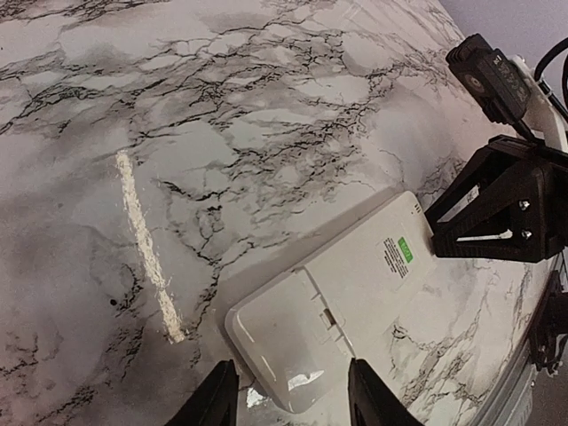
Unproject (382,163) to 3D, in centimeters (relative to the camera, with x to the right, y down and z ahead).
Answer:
(6.4, -3.8, 19.9)

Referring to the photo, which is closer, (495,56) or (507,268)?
(495,56)

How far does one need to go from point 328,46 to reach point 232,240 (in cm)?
17.4

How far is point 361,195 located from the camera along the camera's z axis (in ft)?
0.593

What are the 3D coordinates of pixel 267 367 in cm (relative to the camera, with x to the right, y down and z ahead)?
(-0.9, 6.1, 11.3)

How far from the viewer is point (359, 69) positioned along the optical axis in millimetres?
220

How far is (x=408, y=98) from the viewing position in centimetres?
24.4

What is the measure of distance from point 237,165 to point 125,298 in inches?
3.23

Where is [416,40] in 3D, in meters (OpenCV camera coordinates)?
(0.157, -0.221, 0.302)

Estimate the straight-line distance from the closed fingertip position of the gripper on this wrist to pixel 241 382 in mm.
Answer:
40

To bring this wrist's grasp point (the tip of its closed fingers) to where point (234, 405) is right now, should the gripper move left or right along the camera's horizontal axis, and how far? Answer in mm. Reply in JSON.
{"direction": "left", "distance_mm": 20}

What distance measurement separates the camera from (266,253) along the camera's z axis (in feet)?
0.467

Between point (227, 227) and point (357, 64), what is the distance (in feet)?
0.581

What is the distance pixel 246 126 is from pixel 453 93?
290 millimetres

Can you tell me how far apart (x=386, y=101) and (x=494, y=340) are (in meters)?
0.244

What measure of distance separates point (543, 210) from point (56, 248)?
0.251 m

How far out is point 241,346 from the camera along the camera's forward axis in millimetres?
113

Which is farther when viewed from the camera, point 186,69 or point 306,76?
point 306,76

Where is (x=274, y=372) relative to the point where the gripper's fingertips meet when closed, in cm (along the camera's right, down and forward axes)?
(-0.7, 1.1, 2.1)

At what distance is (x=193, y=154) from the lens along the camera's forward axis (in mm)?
137

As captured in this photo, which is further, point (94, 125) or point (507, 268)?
point (507, 268)

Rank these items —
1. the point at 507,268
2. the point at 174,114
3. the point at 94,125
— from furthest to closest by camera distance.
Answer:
the point at 507,268 → the point at 174,114 → the point at 94,125

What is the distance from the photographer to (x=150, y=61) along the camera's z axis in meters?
0.137

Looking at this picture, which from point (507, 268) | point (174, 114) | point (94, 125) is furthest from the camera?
point (507, 268)

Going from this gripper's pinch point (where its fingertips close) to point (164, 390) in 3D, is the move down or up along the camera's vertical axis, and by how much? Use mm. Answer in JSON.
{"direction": "down", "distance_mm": 18}

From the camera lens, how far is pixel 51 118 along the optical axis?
0.106 metres

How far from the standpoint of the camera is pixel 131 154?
12.2 centimetres
